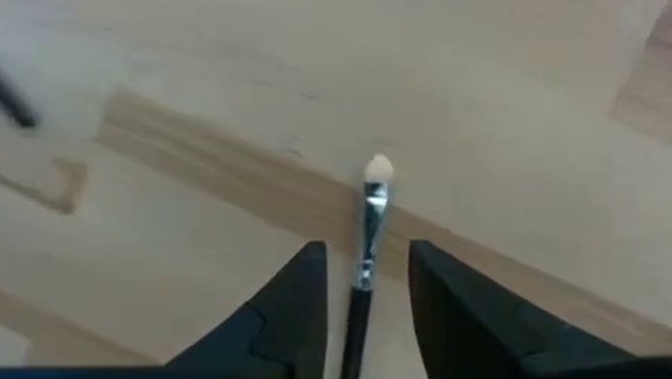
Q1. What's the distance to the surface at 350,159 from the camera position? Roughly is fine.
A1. 0.13 m.

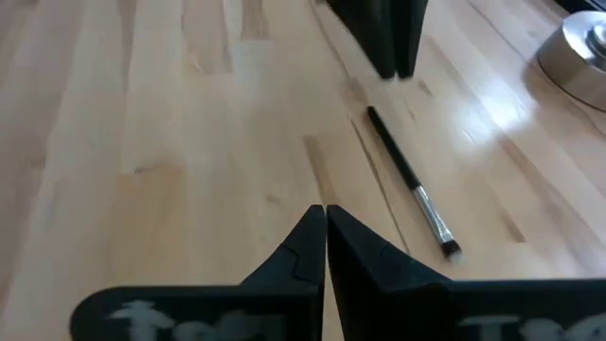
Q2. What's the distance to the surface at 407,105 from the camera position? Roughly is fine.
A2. 0.27 m.

